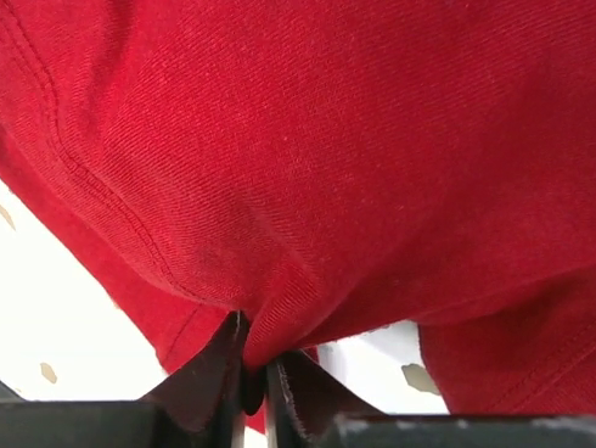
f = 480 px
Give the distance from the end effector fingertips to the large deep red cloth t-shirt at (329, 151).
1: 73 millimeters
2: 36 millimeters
1: 73 millimeters
